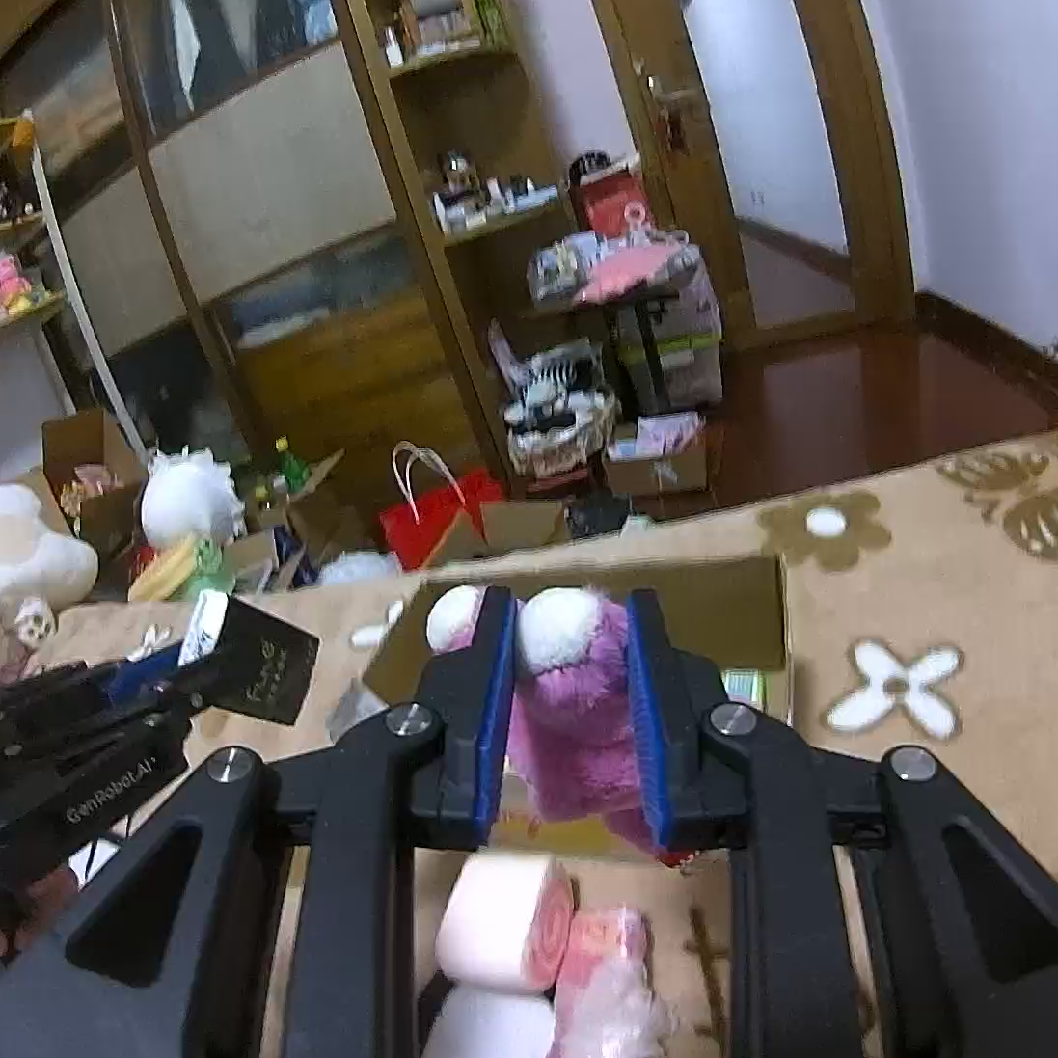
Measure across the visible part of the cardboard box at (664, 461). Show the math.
Physical span ≈ 23.8 cm
Edge pixels: (604, 461), (707, 461)
Span in the image = 707 − 604 = 103 px
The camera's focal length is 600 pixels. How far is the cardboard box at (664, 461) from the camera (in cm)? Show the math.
Depth = focal length × physical span ÷ span in the image = 600 × 23.8 ÷ 103 = 138.6 cm
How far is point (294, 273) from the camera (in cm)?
143.3
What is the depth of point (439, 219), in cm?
128.9
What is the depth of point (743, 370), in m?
1.95
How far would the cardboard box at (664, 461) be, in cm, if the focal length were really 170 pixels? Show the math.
Depth = focal length × physical span ÷ span in the image = 170 × 23.8 ÷ 103 = 39.3 cm
